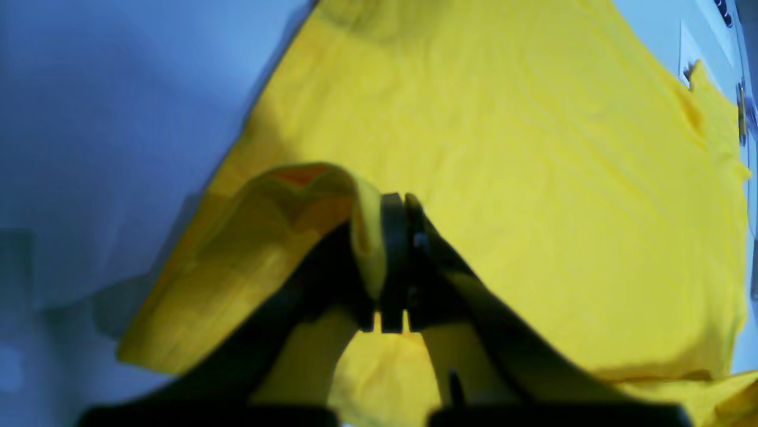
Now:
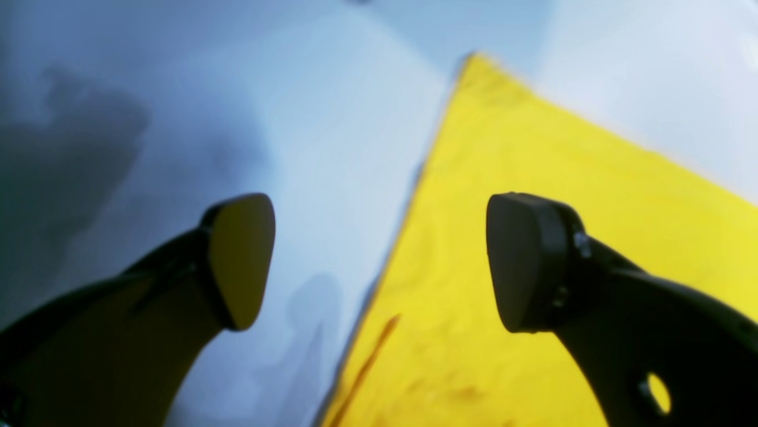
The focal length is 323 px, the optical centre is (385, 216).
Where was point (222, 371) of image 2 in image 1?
out of view
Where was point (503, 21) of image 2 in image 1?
out of view
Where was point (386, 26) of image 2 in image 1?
out of view
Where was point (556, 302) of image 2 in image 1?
on the gripper
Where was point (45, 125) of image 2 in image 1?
out of view
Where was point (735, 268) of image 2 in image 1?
[598, 313]
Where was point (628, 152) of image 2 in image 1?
[521, 158]
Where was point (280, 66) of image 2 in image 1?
out of view
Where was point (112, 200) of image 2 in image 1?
out of view
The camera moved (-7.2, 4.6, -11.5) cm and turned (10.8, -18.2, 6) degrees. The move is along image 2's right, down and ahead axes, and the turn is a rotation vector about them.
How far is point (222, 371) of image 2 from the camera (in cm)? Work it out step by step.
Match in image 1: out of view, so can't triangulate
Depth: about 20.9 cm
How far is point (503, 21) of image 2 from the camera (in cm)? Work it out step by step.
Match in image 1: out of view, so can't triangulate
Depth: about 33.7 cm
